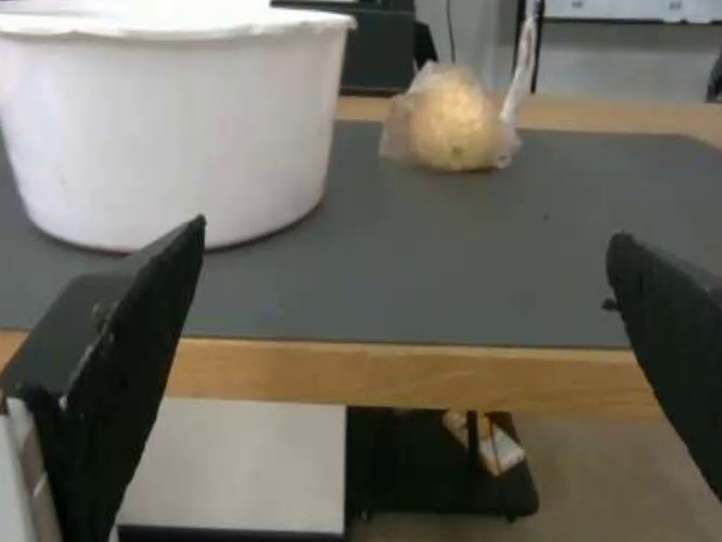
Where along the depth axis is the surface at (106,142), counting from the camera?
Roughly 0.265 metres
Report the depth value at the surface at (687,415).
Roughly 0.100 metres
how far between the bowl @ (157,119) and the surface at (464,516)
Roughly 1.155 metres
Is the surface at (20,21) set back farther from the camera than the surface at (102,491)? (yes/no)
Yes
Of the surface at (489,68) and the bowl @ (157,119), which one is farther from the camera?
The surface at (489,68)
Estimate the distance from the camera to the surface at (525,443).
Roughly 1.461 metres
